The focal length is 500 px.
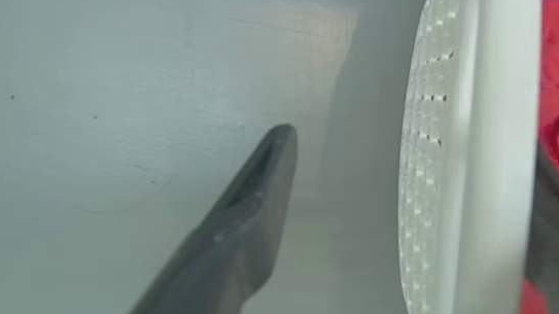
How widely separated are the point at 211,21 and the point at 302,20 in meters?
0.035

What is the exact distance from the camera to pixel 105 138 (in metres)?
0.209

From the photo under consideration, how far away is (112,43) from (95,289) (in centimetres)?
9.3

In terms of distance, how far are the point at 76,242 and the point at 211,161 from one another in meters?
0.058

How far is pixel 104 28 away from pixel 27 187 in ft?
0.216

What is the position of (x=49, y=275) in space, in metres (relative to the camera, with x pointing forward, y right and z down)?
(0.213, -0.084, 0.044)

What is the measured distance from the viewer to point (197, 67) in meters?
0.206

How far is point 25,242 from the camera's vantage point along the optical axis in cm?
21.2

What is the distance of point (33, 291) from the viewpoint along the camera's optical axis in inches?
8.38

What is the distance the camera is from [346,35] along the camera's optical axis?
0.202 m

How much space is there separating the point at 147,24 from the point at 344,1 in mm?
76

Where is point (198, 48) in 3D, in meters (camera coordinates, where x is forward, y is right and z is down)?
(0.205, -0.030, -0.042)

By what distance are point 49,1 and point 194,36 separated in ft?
0.169

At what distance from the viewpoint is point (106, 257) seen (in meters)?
0.211

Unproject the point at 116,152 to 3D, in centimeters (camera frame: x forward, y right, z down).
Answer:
(20.9, -6.0, -0.2)

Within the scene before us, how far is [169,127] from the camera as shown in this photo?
208 mm

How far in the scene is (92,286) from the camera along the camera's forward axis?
0.695 ft

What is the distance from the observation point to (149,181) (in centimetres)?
21.0
